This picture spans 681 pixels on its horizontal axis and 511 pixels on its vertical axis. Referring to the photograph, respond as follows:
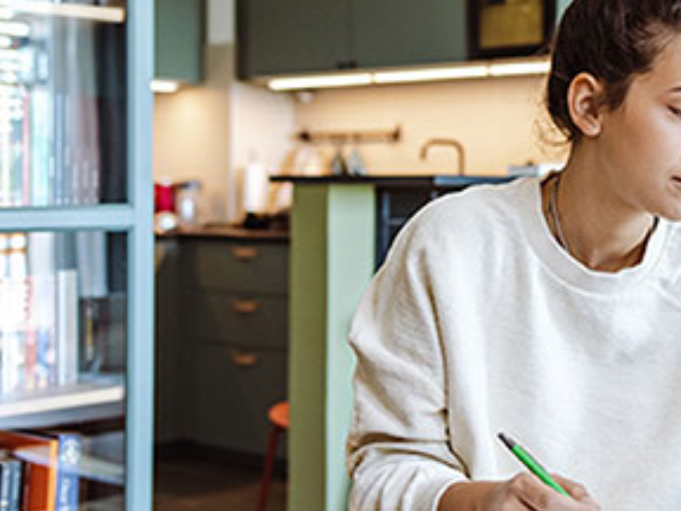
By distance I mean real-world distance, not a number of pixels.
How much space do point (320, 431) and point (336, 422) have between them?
0.09 meters

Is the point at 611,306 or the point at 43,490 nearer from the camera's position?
the point at 611,306

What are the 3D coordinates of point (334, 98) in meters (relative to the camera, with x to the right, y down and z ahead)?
(-0.02, -0.61, 5.69)

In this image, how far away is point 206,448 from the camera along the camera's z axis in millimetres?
5376

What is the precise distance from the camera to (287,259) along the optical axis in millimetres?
4923

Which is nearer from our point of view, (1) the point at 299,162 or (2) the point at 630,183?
(2) the point at 630,183

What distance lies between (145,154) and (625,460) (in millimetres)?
1282

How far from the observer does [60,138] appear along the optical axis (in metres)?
2.49

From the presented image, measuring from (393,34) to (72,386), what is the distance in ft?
8.82

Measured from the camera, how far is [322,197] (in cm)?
337

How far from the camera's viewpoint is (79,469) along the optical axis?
2527 mm

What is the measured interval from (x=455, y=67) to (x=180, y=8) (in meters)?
1.26

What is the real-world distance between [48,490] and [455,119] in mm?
2974

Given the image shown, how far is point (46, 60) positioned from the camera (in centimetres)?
247

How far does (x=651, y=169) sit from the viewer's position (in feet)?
4.31

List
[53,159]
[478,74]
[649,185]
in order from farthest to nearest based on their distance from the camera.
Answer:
1. [478,74]
2. [53,159]
3. [649,185]

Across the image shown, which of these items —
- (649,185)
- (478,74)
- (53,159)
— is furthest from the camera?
(478,74)

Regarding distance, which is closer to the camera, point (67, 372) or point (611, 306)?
point (611, 306)

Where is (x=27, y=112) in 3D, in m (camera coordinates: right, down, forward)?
(-0.50, -0.23, 2.45)

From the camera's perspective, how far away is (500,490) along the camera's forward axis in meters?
1.11

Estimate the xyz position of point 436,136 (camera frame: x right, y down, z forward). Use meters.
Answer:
(0.35, -0.43, 5.30)

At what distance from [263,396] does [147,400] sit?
2644 mm

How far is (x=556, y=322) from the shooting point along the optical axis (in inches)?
53.4
